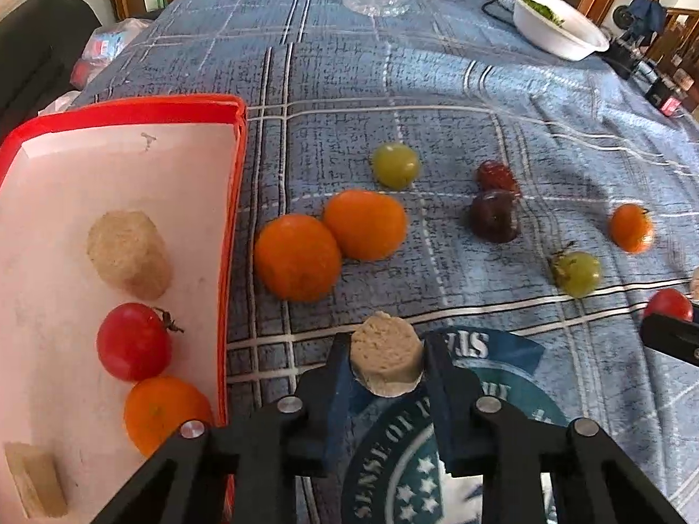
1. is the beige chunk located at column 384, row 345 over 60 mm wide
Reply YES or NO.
NO.
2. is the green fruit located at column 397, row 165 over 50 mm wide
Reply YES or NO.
NO.
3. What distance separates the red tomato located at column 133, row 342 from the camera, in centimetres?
9
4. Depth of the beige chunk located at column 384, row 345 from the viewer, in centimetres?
11
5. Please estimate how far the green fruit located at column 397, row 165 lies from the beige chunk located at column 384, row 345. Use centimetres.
10
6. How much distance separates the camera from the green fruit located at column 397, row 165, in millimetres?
165
